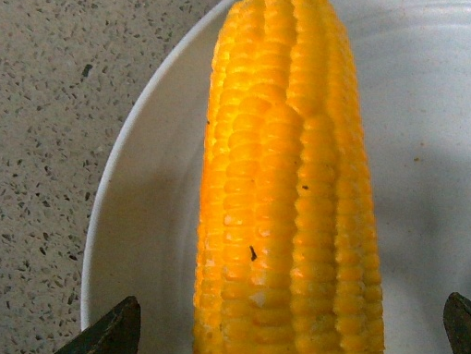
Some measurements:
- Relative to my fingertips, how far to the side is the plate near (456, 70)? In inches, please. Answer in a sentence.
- The left-right offset of the plate near (456, 70) with respect to the end effector is 2 in to the right.
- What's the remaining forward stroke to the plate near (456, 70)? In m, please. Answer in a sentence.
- Looking down the gripper's axis, the fingertips are behind the plate near (456, 70) by 0.05 m.
